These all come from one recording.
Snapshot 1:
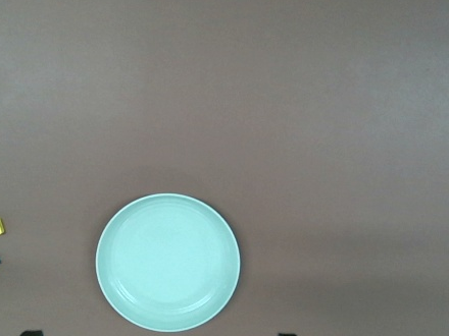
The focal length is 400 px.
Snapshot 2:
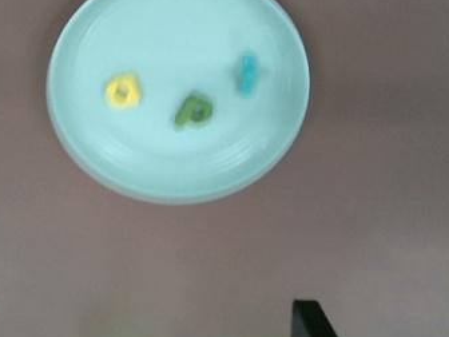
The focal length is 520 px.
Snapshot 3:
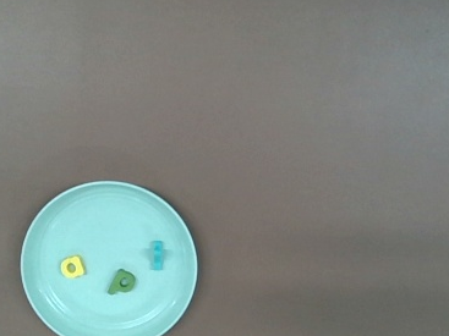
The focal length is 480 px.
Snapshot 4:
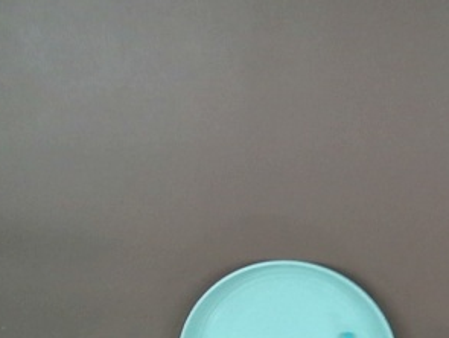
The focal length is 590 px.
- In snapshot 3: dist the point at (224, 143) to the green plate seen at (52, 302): 0.27 meters
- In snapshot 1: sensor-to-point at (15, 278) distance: 0.54 meters
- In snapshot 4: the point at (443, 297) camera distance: 0.49 meters
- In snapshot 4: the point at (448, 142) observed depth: 0.49 meters
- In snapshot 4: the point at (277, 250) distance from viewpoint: 0.53 meters
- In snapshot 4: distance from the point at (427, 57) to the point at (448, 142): 0.07 meters
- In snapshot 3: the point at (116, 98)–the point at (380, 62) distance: 0.29 meters
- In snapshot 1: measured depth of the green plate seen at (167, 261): 0.55 meters
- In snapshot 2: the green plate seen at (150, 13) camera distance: 0.37 meters
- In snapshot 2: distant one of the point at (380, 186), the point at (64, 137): The point at (380, 186)
